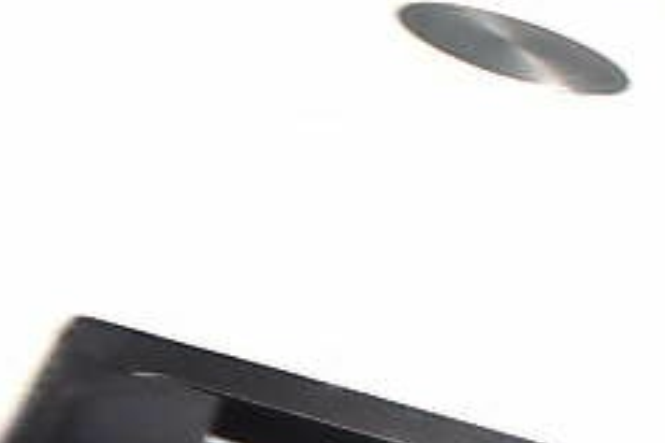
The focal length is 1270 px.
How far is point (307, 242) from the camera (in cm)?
50.7
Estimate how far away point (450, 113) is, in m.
0.71
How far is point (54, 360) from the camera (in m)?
0.38
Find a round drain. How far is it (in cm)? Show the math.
Position in the image: (492, 43)
Edges: (398, 15), (628, 81)
Span in pixels = √((628 − 398)² + (81 − 15)²) = 239 px
True span ≈ 16.1 cm
Distance from the camera = focal length × true span ÷ span in pixels = 1270 × 16.1 ÷ 239 = 85.6 cm
